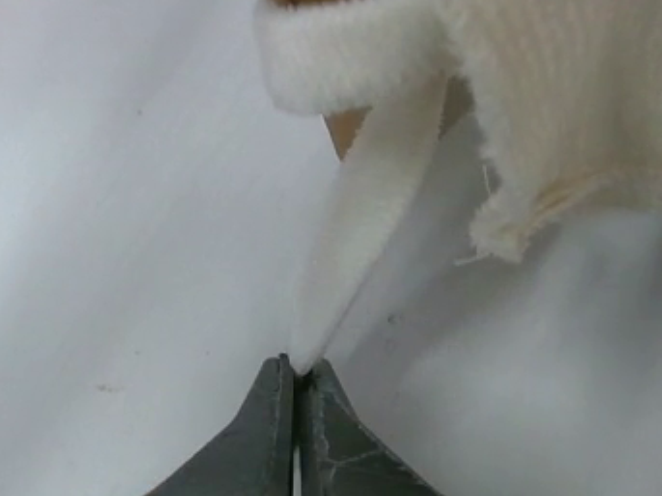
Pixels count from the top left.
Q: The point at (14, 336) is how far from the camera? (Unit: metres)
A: 0.180 m
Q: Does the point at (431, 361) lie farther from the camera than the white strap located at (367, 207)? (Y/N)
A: Y
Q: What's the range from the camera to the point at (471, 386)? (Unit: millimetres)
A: 151 mm
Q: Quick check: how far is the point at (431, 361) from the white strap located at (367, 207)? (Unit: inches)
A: 2.1 in
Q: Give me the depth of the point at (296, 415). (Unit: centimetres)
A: 11.3 cm
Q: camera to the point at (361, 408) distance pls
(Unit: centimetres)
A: 15.4 cm
